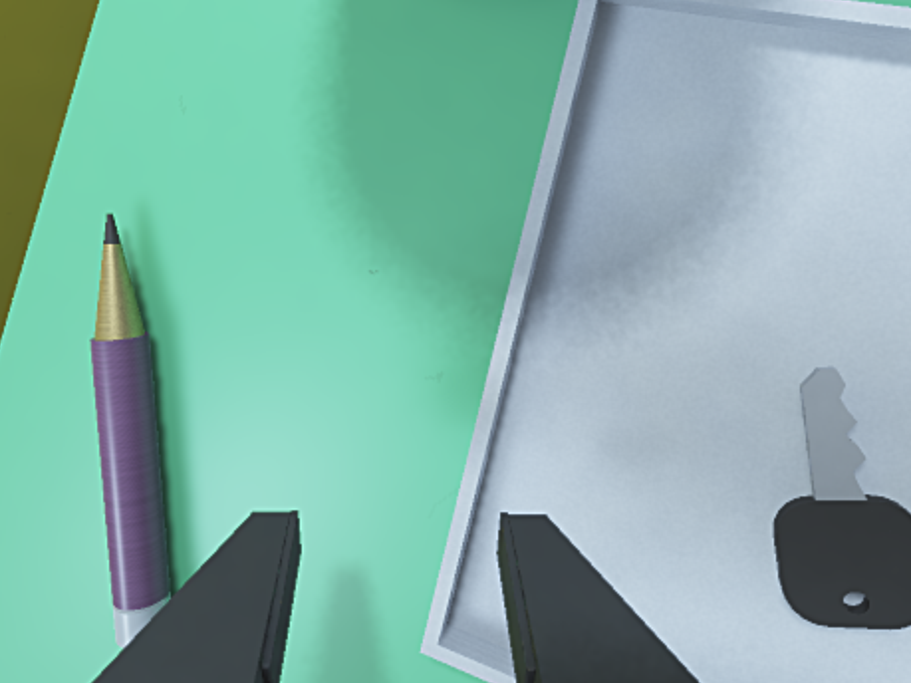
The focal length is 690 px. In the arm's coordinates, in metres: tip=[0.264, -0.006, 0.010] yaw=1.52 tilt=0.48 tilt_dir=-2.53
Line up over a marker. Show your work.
Marker: pixel (128, 447)
Where the gripper would land: (442, 469)
Gap right in the picture ≈ -0.074 m
Gap up in the picture ≈ 0.000 m
Picture right, in the arm's axes = (cos(yaw), sin(yaw)) = (cos(1.52), sin(1.52)) = (0.051, 0.999)
Picture up, in the arm's axes = (-sin(yaw), cos(yaw)) = (-0.999, 0.051)
Move = gap right × picture right + gap up × picture up = -0.074 × (0.051, 0.999) + 0.000 × (-0.999, 0.051) = (-0.004, -0.074) m
Goal = tip + move = (0.264, -0.006) + (-0.004, -0.074) = (0.260, -0.080) m
Distance to move = √((-0.004)² + (-0.074)²) = 0.074 m
Lined up before moving (within 0.02 m)? 0.074 ≥ 0.02, so no
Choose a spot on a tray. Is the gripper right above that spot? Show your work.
Tray: pixel (709, 314)
Where the gripper would land: (442, 469)
Gap right in the picture ≈ 0.052 m
Gap up in the picture ≈ 0.038 m
Picture right, in the arm's axes = (cos(yaw), sin(yaw)) = (cos(1.52), sin(1.52)) = (0.051, 0.999)
Picture up, in the arm's axes = (-sin(yaw), cos(yaw)) = (-0.999, 0.051)
Move = gap right × picture right + gap up × picture up = 0.052 × (0.051, 0.999) + 0.038 × (-0.999, 0.051) = (-0.035, 0.054) m
Goal = tip + move = (0.264, -0.006) + (-0.035, 0.054) = (0.229, 0.048) m
Distance to move = √((-0.035)² + 0.054²) = 0.064 m
Lined up (within 0.02 m)? 0.064 ≥ 0.02, so no
